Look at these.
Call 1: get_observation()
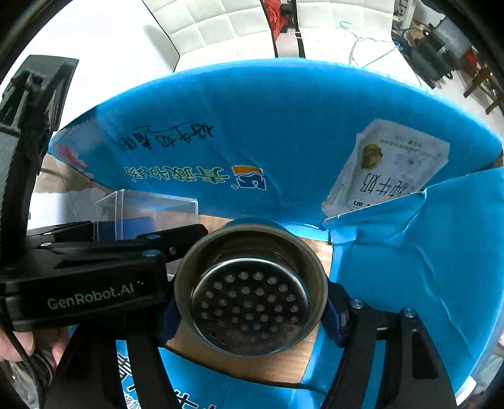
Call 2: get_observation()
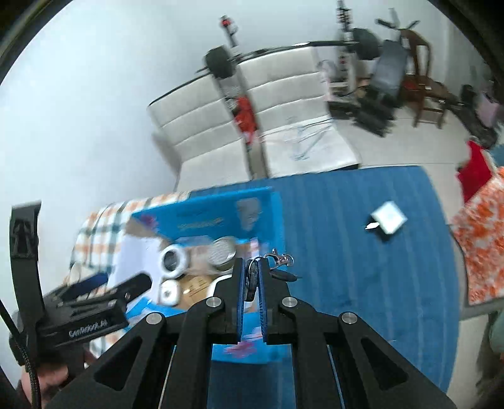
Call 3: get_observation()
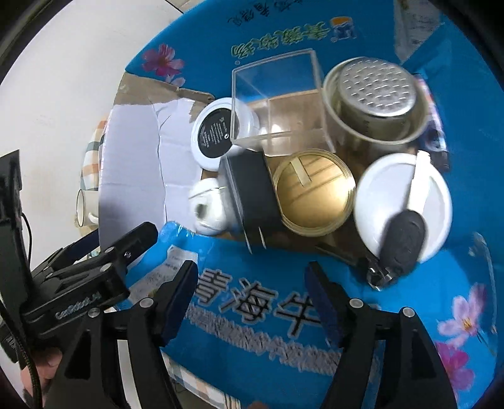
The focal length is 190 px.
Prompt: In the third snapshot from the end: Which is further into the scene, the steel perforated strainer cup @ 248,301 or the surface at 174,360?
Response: The surface at 174,360.

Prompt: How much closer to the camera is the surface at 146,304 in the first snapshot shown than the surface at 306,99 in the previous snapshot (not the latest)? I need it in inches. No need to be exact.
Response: 30 inches.

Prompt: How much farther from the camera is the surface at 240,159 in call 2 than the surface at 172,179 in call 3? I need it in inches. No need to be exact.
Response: 30 inches.

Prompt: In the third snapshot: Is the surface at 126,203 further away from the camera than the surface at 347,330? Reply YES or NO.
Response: YES.

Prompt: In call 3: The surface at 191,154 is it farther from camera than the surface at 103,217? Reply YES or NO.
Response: YES.

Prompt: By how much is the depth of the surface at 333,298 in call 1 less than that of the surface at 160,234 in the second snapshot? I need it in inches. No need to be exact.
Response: 13 inches.

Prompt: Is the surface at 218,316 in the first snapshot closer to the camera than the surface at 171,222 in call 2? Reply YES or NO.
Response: YES.

